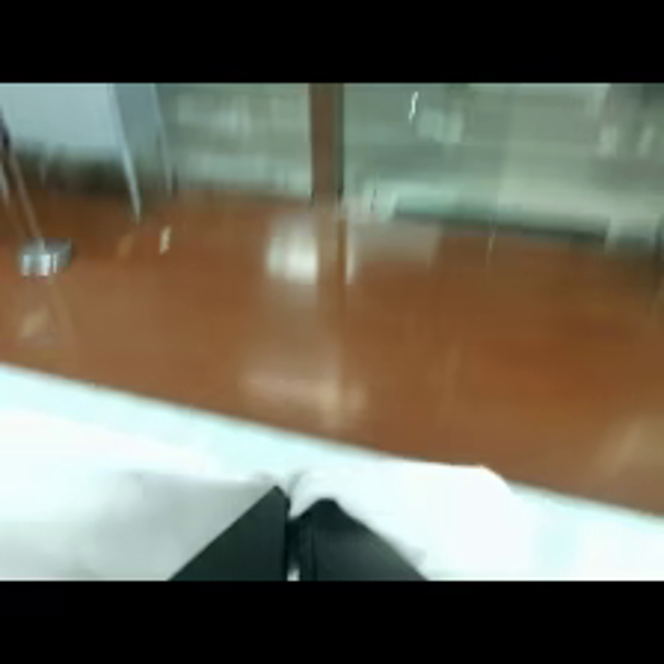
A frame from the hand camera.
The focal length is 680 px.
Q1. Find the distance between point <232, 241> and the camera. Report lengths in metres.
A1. 1.44 meters

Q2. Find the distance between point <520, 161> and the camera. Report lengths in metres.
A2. 1.41 meters

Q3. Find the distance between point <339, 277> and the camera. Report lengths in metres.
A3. 1.31 meters

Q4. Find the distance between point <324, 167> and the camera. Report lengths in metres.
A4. 1.58 meters

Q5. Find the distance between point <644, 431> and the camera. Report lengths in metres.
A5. 0.96 meters

